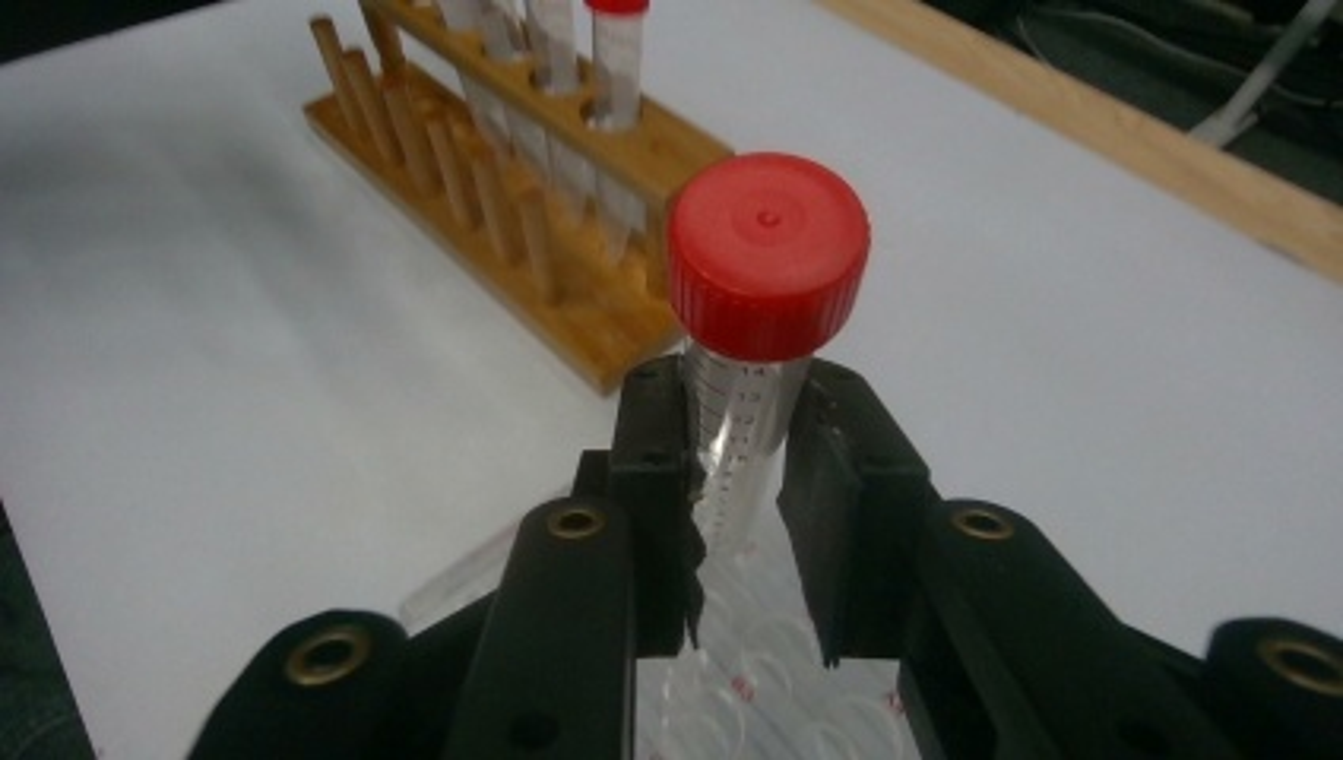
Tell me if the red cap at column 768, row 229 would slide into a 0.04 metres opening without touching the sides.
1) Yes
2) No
1)
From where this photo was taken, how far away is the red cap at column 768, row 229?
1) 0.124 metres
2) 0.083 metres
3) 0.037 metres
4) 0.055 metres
4)
